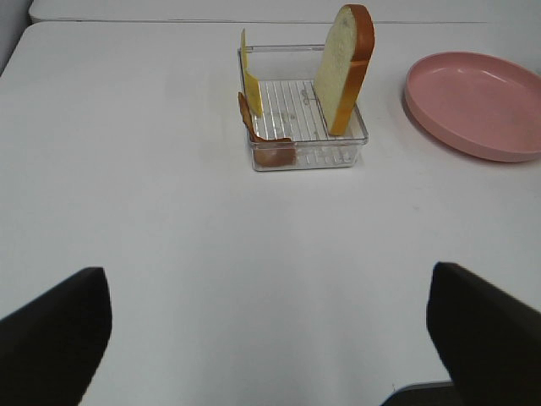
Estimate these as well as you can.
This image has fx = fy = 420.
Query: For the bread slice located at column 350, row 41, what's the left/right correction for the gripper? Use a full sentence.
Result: The left/right gap between the gripper fingers and the bread slice located at column 350, row 41 measures 94 mm to the right.
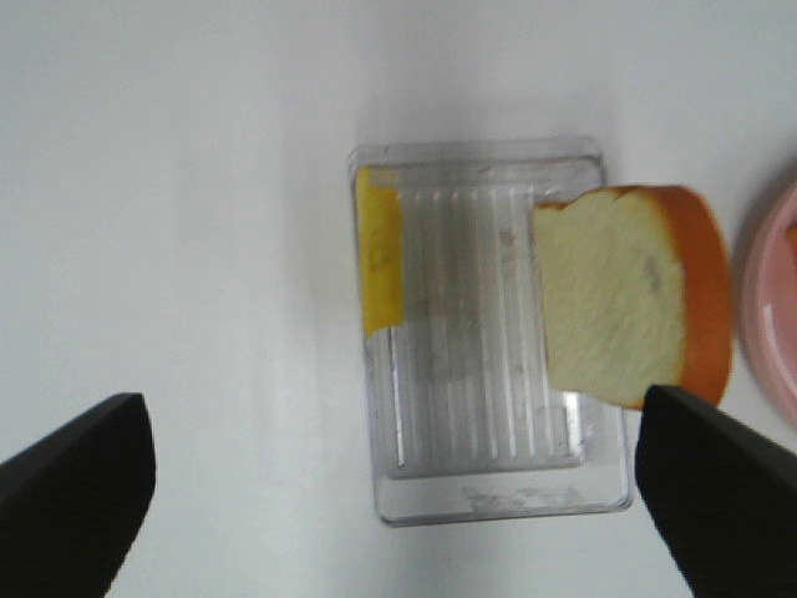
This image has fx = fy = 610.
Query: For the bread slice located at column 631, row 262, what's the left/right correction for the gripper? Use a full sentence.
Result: The left/right gap between the gripper fingers and the bread slice located at column 631, row 262 measures 102 mm to the right.
